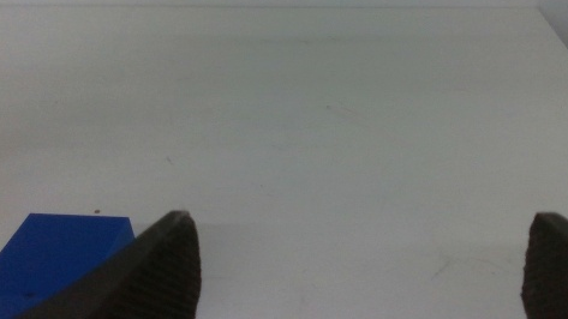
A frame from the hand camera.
How far is the blue cube near x=55, y=262 displaced sideways from the gripper fingers?
[A] left by 13 cm
[B] right by 13 cm
Answer: A
To center the gripper's aim on the blue cube near x=55, y=262, which vertical direction in the camera picture?
[A] up
[B] down
Answer: B
